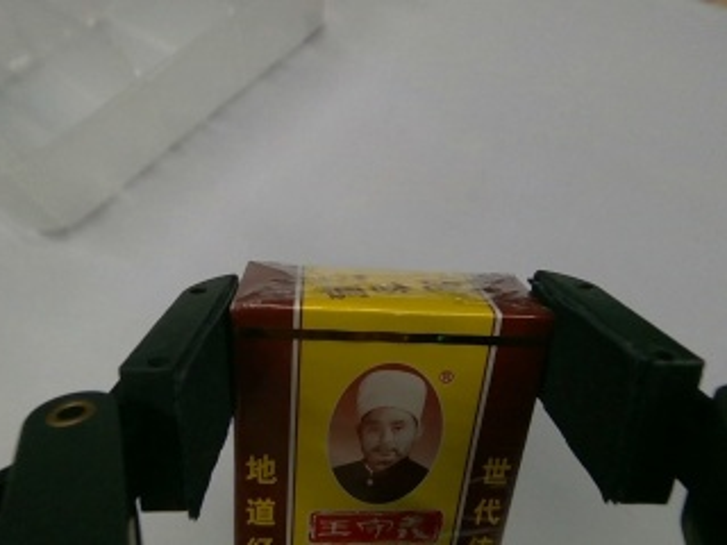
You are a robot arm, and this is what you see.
Tell me the distance between the surface at (491, 32) and the yellow-and-red box at pixel (387, 409). Answer in centimeters. Reply in plain English.
Answer: Taking depth into account, the surface at (491, 32) and the yellow-and-red box at pixel (387, 409) are 29.5 cm apart.
What's the distance from my viewpoint to the surface at (216, 269)? Answer in centimeters. Reply in plain English.
Answer: The depth of the surface at (216, 269) is 22.1 cm.
